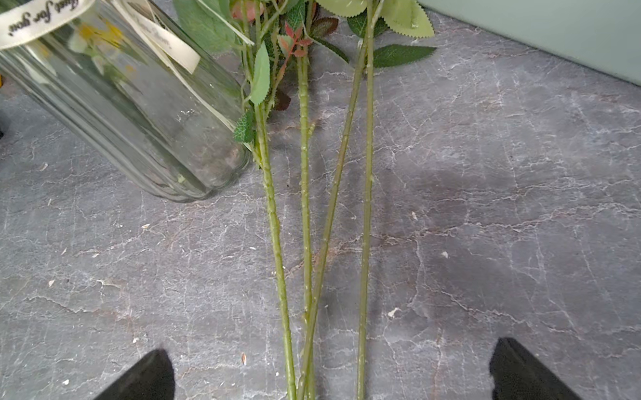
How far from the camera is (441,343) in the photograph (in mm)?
192

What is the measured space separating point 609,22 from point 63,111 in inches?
12.48

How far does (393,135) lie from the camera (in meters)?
0.240

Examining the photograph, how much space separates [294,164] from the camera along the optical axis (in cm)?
25.3

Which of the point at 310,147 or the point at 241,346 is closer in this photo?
the point at 241,346

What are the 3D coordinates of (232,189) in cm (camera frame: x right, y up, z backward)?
(-7.0, 0.8, -25.9)

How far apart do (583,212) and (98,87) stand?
0.949 feet

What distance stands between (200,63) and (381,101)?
13.3 centimetres

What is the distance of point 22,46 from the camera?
0.485 feet

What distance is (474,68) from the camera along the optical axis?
241 mm

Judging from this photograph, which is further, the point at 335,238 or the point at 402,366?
the point at 335,238

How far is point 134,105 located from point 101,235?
0.135 m

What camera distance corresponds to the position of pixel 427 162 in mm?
227

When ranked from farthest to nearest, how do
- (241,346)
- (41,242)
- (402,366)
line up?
(41,242)
(241,346)
(402,366)

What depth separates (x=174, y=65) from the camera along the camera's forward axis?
188 mm

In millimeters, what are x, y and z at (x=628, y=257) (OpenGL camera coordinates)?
(176, -31, -182)

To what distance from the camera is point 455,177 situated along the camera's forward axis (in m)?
0.219

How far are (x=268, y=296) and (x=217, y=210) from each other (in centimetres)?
7.7

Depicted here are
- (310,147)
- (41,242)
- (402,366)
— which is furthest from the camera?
(41,242)

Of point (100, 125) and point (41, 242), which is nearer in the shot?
point (100, 125)

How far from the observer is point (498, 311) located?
189mm

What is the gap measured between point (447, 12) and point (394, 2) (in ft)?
0.138

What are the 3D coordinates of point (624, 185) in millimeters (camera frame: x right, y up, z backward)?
(185, 8, -193)
